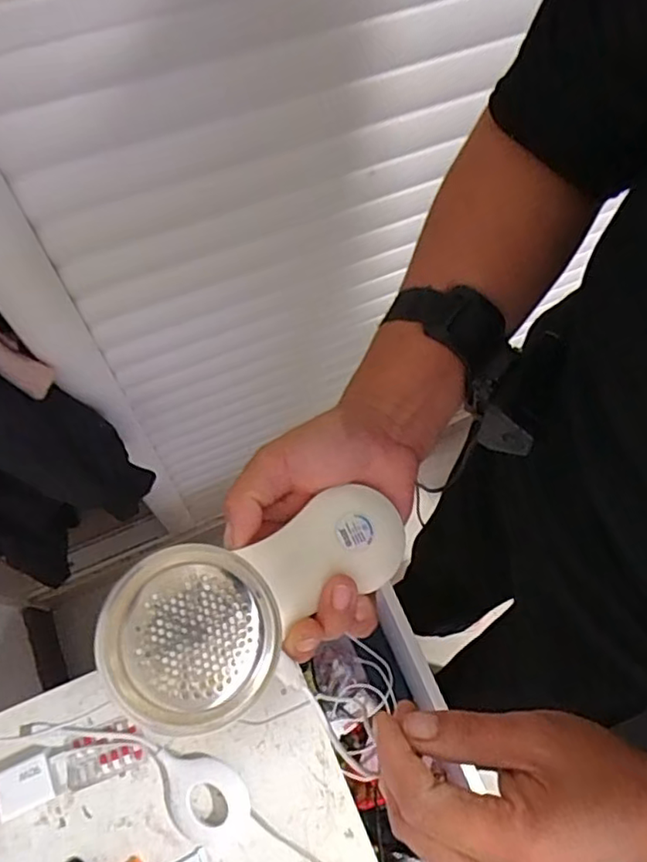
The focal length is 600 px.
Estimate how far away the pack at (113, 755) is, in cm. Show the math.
Opposite edges: (66, 775), (142, 749)
Real size ~ 8.9 cm
Apparent size = sqrt((142 - 66)**2 + (775 - 749)**2) = 80 px
Depth = focal length * real size / apparent size = 600 * 8.9 / 80 = 66.8 cm
